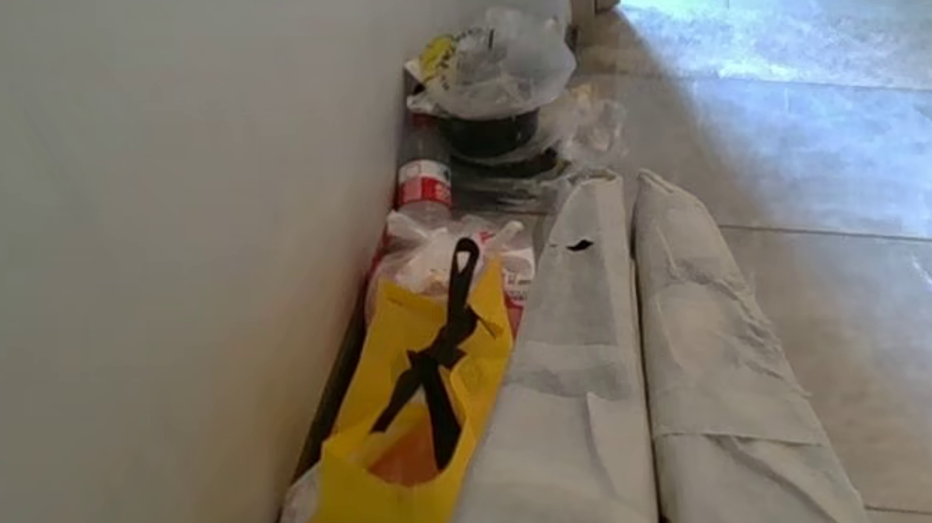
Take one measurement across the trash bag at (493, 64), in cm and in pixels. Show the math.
Physical span ≈ 21.0 cm
Edges: (411, 64), (575, 64)
Apparent span = 575 - 411 = 164 px
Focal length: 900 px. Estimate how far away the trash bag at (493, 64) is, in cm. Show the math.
Distance from the camera = focal length × physical span / apparent span = 900 × 21.0 / 164 = 115.2 cm
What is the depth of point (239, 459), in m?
0.731
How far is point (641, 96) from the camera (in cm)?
144.3
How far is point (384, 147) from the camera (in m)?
1.081
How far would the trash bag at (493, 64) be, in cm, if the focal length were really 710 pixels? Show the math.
Distance from the camera = focal length × physical span / apparent span = 710 × 21.0 / 164 = 90.9 cm
